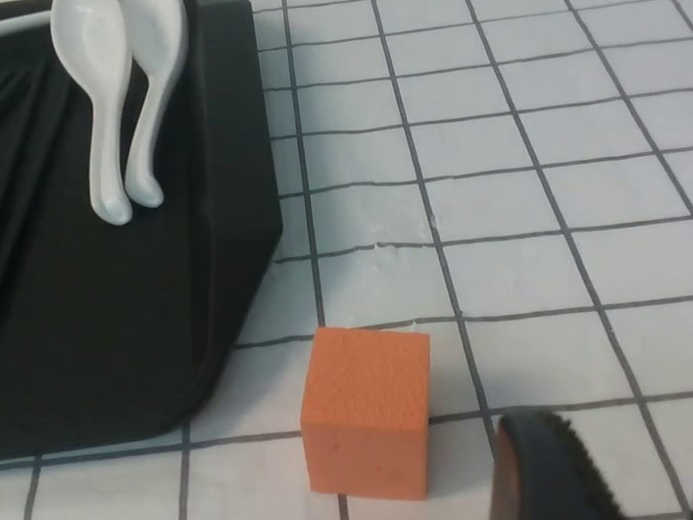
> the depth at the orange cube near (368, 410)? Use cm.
22.4cm.
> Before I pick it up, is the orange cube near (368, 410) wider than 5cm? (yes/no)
No
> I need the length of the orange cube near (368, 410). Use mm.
Somewhere around 46mm.
